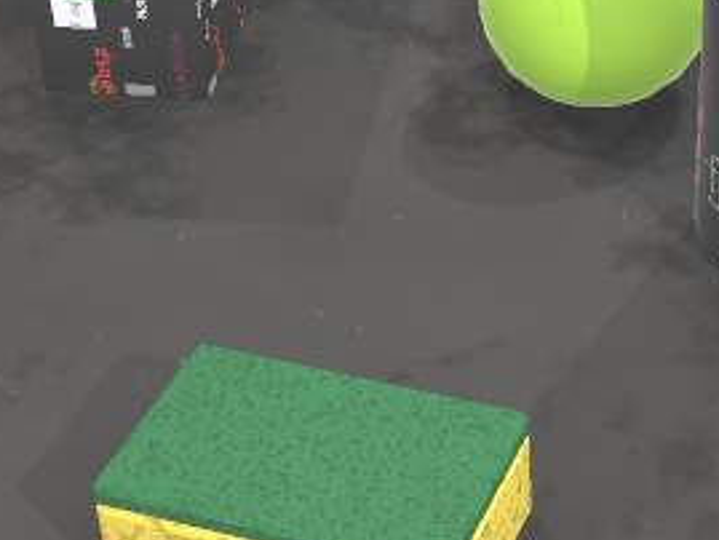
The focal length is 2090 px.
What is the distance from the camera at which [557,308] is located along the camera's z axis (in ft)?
2.048

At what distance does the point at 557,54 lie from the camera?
0.677 meters

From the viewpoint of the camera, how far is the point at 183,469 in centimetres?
52.5

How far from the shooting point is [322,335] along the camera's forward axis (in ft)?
2.038

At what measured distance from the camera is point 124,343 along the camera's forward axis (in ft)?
2.048

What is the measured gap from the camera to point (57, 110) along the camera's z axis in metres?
0.731
